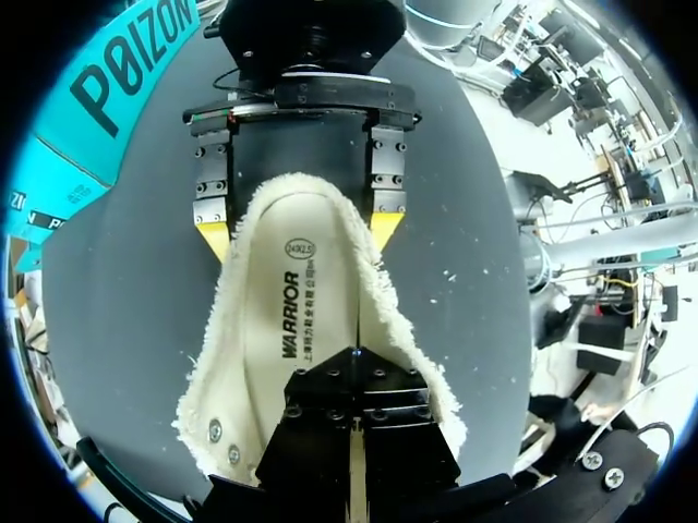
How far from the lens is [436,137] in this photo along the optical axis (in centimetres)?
18.7

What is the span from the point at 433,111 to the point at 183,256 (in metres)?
0.27

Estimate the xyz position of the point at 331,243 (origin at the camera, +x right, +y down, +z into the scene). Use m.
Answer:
(-0.016, -0.015, 0.129)

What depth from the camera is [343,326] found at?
0.409 ft

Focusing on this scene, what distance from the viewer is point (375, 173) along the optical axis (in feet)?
0.40

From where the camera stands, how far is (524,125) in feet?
4.39

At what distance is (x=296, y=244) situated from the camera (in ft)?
0.42

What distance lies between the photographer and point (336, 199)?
123 millimetres

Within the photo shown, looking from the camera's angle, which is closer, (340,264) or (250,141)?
(340,264)

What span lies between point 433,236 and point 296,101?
136 mm

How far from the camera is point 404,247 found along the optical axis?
0.548ft

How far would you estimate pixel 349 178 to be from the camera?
16.4 centimetres

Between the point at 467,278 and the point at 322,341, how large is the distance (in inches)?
4.99

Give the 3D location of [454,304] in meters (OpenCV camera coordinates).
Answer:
(0.076, 0.028, 0.172)

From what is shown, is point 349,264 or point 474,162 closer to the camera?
point 349,264

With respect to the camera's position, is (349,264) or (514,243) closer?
(349,264)

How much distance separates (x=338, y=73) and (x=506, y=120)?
2.02 m
